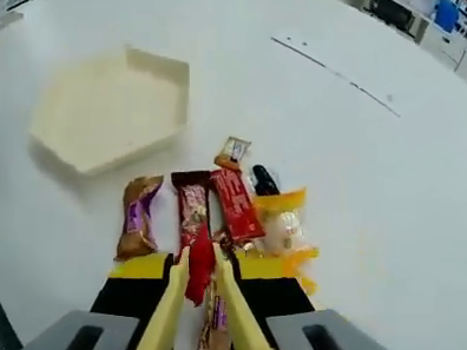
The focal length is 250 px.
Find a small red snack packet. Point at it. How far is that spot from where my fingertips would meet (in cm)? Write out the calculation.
Where the fingertips would meet: at (224, 247), depth ≈ 12.8 cm
Small red snack packet: at (243, 224), depth ≈ 19.7 cm
Forward = object depth - fingertip depth = 19.7 - 12.8 = 6.9 cm
Right of the fingertips ≈ 2.1 cm
Down from the fingertips ≈ 0.9 cm
Total distance = sqrt(forward^2 + right^2 + down^2) = sqrt(6.9^2 + 2.1^2 + 0.9^2) = 7.3 cm
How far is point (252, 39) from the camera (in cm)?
44.8
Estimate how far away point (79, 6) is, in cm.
60.2
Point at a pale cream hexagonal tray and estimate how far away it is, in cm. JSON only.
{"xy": [109, 109], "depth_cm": 30.5}
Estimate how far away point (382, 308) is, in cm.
15.6
